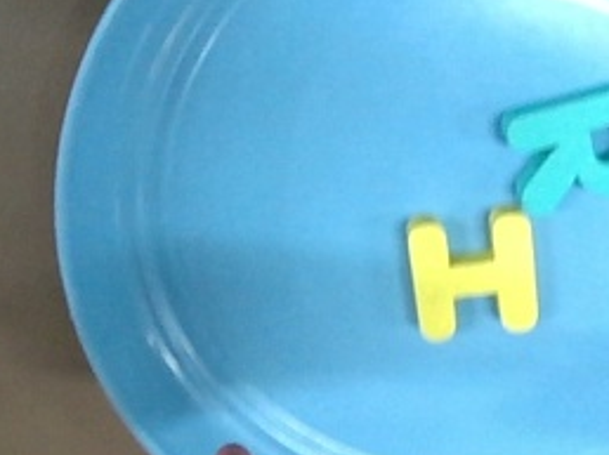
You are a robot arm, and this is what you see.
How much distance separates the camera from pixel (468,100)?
Roughly 21 centimetres from the viewpoint.
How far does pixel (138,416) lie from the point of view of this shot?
Roughly 23 centimetres from the viewpoint.
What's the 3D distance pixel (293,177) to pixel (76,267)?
Around 5 centimetres, point to point.
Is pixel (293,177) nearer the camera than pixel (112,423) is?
yes
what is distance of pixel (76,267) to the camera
Close to 21 centimetres.
